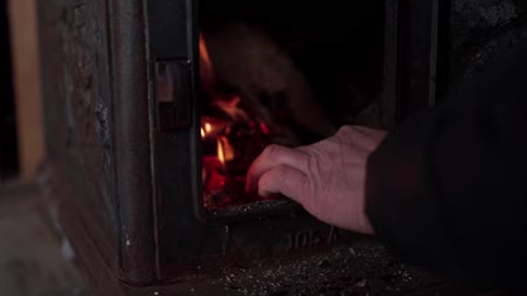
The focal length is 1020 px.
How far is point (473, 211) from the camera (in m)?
0.750
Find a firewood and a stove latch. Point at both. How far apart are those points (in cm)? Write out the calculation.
Firewood: pixel (264, 79), depth ≈ 113.4 cm
Stove latch: pixel (173, 95), depth ≈ 89.8 cm
Difference in the image plane ≈ 9.1 cm
Depth difference = 113.4 − 89.8 = 23.6 cm
Straight-line distance = √(difference in the image plane² + depth difference²) = √(9.1² + 23.6²) = 25.3 cm
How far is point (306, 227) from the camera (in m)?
0.981
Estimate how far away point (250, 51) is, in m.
1.144
